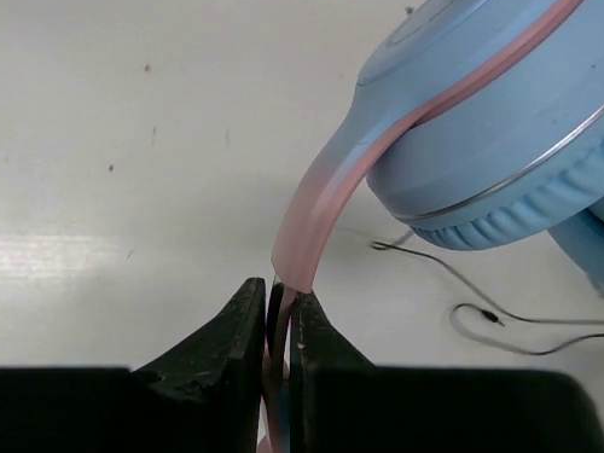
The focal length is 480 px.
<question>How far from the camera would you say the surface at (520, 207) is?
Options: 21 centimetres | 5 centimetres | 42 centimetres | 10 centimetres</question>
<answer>10 centimetres</answer>
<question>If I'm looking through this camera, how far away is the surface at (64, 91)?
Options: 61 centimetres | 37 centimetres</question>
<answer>37 centimetres</answer>
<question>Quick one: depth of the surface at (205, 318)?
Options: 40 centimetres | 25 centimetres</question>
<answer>40 centimetres</answer>
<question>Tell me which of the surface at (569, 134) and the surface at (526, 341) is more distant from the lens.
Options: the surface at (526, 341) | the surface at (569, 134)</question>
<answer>the surface at (526, 341)</answer>
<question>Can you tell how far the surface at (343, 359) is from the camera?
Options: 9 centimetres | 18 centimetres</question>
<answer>9 centimetres</answer>
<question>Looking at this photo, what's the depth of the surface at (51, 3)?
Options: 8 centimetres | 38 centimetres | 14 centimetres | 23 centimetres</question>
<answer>38 centimetres</answer>
